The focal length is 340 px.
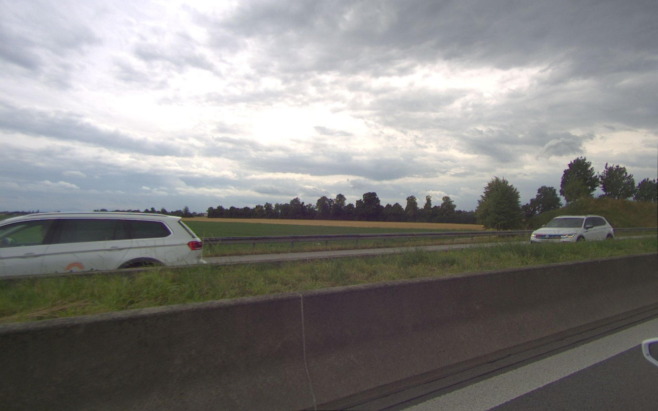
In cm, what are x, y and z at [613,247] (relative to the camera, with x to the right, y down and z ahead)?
(574, 76, 686)

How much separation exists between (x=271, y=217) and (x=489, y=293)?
429cm

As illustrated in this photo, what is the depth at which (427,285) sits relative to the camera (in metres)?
3.33

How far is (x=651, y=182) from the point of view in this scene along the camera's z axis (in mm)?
74314

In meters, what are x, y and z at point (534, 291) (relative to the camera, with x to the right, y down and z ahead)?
(2.55, 1.01, 4.24)

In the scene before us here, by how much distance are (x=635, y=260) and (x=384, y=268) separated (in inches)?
195

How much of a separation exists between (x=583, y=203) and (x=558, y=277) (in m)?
57.6

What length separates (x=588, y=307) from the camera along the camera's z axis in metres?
4.67

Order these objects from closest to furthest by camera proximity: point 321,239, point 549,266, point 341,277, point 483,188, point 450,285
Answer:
point 450,285, point 341,277, point 549,266, point 321,239, point 483,188

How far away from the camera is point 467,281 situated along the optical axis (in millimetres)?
3659

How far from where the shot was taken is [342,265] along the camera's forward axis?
418 cm

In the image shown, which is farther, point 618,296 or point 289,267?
point 618,296

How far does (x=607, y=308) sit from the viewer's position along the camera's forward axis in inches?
192

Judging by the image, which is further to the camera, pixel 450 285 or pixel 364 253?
pixel 364 253

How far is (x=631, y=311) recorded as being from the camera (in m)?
5.06

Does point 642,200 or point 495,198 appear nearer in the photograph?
point 495,198

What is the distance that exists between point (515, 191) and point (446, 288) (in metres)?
55.7

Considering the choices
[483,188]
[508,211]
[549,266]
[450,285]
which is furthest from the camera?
[483,188]

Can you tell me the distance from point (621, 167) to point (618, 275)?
81.6 m

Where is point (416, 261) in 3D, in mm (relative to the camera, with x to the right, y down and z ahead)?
(1138, 685, 4497)

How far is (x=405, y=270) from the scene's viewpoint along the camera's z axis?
406cm

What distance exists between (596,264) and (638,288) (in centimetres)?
117

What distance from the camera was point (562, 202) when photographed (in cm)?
4979
